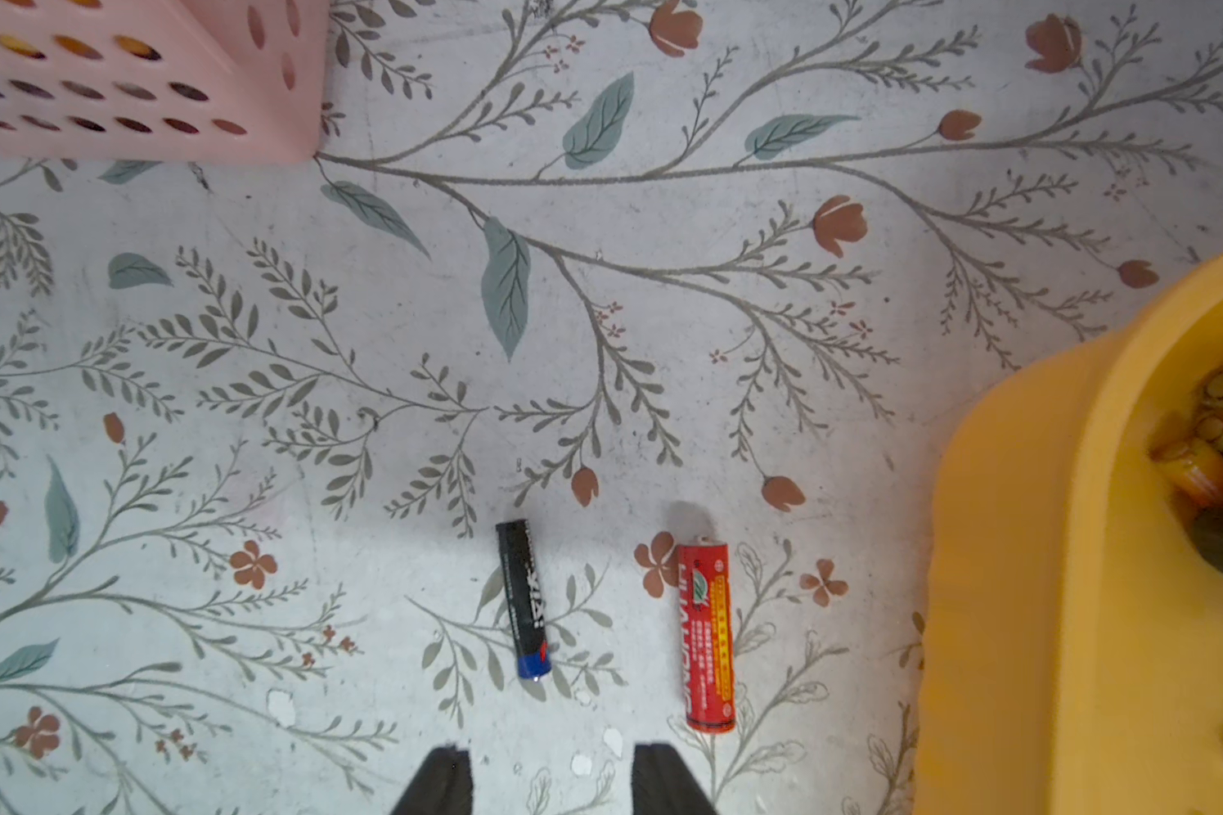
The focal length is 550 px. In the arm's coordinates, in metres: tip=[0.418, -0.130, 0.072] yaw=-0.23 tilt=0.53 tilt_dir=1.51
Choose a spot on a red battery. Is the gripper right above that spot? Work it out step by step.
Red battery: at (704, 558)
Going straight down, the gripper lands at: (590, 653)
Error right in the image ≈ 0.031 m
Error up in the image ≈ 0.028 m
Image right, in the arm's axes = (cos(yaw), sin(yaw)) = (cos(-0.23), sin(-0.23)) = (0.974, -0.228)
Image up, in the arm's axes = (-sin(yaw), cos(yaw)) = (0.228, 0.974)
Move = error right × image right + error up × image up = 0.031 × (0.974, -0.228) + 0.028 × (0.228, 0.974) = (0.037, 0.020) m
New position = tip + move = (0.418, -0.130) + (0.037, 0.020) = (0.455, -0.110) m
Length of the move = √(0.037² + 0.020²) = 0.042 m
Lined up (within 0.02 m)? 0.042 ≥ 0.02, so no
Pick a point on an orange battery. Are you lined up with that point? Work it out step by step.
Orange battery: at (1189, 462)
Going straight down, the gripper lands at: (590, 653)
Error right in the image ≈ 0.156 m
Error up in the image ≈ 0.052 m
Image right, in the arm's axes = (cos(yaw), sin(yaw)) = (cos(-0.23), sin(-0.23)) = (0.974, -0.228)
Image up, in the arm's axes = (-sin(yaw), cos(yaw)) = (0.228, 0.974)
Move = error right × image right + error up × image up = 0.156 × (0.974, -0.228) + 0.052 × (0.228, 0.974) = (0.164, 0.015) m
New position = tip + move = (0.418, -0.130) + (0.164, 0.015) = (0.582, -0.115) m
Length of the move = √(0.164² + 0.015²) = 0.165 m
Lined up (within 0.02 m)? 0.165 ≥ 0.02, so no
